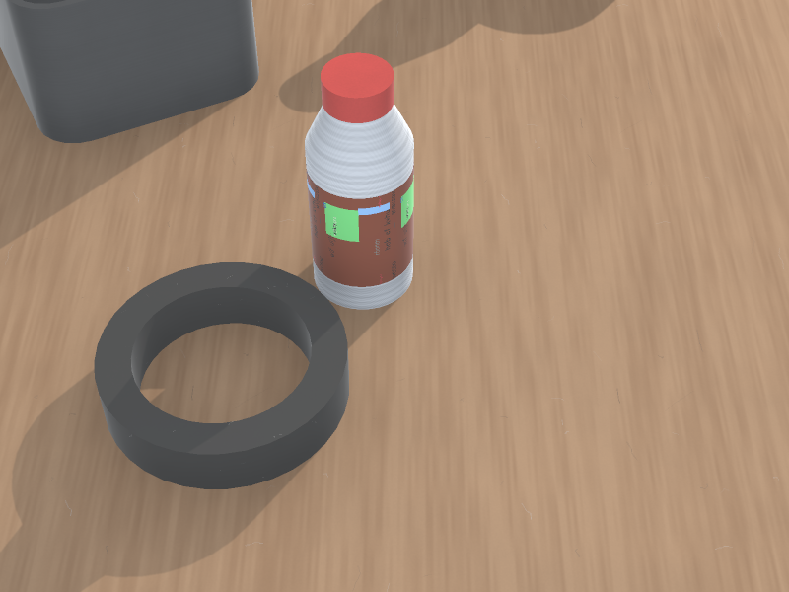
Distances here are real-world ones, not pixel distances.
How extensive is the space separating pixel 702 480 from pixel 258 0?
1.315 feet

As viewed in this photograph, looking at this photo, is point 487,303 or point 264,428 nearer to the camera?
point 264,428

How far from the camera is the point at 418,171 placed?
66.4 cm

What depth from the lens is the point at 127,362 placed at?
54.5 centimetres

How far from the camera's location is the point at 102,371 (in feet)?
1.78

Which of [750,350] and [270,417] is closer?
[270,417]

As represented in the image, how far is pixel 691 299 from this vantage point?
0.60 meters

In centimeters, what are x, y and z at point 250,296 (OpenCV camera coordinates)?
(-6.4, 0.0, 57.8)

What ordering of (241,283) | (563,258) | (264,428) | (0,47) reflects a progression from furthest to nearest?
(0,47) → (563,258) → (241,283) → (264,428)

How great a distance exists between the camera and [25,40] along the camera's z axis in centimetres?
63.8

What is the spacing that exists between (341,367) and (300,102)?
211 mm

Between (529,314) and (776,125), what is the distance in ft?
0.64

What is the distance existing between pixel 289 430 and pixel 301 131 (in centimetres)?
21.7

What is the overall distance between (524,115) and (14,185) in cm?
26.7

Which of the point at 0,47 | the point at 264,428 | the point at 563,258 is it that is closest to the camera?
the point at 264,428

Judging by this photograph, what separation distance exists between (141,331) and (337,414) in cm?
9.2

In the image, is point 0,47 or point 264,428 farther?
point 0,47

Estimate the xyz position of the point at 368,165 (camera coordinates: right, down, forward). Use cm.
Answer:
(-1.1, -5.4, 53.8)

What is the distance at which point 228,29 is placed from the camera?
2.209 feet

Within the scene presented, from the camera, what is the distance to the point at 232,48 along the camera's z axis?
0.68 m

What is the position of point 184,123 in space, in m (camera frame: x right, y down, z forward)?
(-0.111, -0.091, 0.690)

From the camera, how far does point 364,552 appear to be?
0.51m

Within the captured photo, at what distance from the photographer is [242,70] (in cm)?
69.6
